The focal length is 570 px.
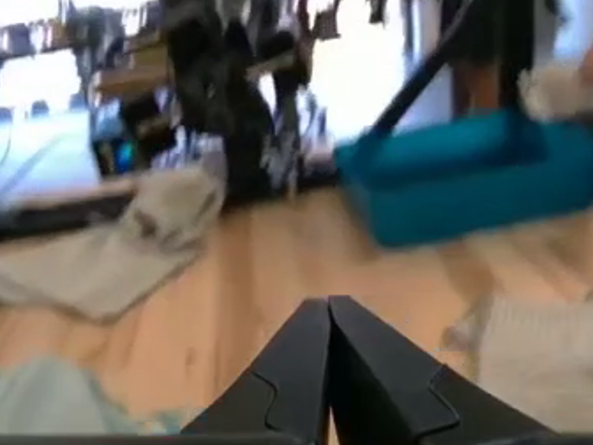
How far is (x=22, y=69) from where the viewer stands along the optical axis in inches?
154.37

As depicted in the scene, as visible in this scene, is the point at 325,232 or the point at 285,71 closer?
the point at 285,71

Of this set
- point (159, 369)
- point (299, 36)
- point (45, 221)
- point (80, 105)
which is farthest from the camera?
point (80, 105)

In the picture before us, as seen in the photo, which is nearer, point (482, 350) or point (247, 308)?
point (482, 350)

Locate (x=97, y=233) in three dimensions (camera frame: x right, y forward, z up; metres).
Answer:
(-0.256, 0.723, -0.015)

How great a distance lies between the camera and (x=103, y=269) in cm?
64.0

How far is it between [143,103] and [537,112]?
1.668 ft

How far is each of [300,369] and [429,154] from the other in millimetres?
713

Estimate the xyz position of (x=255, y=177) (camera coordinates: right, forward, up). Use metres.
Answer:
(-0.057, 0.767, 0.061)

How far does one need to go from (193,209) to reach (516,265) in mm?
369

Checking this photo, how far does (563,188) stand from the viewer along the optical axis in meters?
0.602

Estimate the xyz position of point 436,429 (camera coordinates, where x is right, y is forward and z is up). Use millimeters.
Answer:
(14, 59, -21)

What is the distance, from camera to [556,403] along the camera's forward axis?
360 mm

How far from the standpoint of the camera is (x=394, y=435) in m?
0.066

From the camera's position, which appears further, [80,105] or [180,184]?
[80,105]

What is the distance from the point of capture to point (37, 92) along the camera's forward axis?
399.0cm

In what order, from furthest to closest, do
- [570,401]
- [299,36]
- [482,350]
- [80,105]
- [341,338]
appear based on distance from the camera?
[80,105], [299,36], [482,350], [570,401], [341,338]

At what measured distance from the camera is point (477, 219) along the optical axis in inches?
23.68

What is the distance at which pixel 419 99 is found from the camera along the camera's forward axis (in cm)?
78.5

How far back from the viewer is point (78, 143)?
407.6cm

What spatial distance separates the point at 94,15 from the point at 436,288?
3.890 metres

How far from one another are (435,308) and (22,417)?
0.340 m

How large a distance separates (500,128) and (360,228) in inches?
9.96
